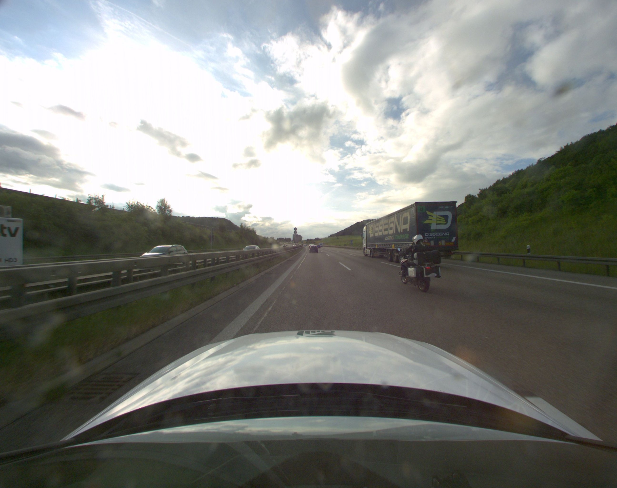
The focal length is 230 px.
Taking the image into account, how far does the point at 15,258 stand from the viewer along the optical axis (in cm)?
1107

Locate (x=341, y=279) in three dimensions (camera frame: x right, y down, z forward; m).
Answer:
(1.26, 1.60, 10.13)

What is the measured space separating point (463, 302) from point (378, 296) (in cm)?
210

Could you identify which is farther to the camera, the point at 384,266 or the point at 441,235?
the point at 384,266

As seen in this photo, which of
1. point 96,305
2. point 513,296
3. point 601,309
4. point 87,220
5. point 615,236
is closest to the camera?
point 96,305

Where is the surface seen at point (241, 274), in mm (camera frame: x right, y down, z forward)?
(-2998, 1314, 9650)

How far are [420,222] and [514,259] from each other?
10.2 meters

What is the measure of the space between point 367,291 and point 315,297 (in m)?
1.90

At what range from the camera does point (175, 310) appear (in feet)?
15.8

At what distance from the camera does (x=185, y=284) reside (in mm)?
5613

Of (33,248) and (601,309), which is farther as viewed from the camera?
(33,248)

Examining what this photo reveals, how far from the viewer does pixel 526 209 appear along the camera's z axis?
27.1 meters

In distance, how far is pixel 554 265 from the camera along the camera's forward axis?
13.4 metres

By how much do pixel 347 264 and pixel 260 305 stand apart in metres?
12.3

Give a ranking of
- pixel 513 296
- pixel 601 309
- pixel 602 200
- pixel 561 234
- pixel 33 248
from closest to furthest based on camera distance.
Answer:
pixel 601 309 → pixel 513 296 → pixel 33 248 → pixel 561 234 → pixel 602 200

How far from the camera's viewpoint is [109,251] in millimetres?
28049

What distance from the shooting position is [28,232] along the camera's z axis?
11.6m

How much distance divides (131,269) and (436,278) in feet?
21.8

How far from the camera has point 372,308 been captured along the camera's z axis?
5.49 m

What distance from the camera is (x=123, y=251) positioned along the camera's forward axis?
30.1m

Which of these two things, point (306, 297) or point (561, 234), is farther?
point (561, 234)

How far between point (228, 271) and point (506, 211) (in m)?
37.1

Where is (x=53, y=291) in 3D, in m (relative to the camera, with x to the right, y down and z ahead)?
(-4.69, 0.87, 4.18)
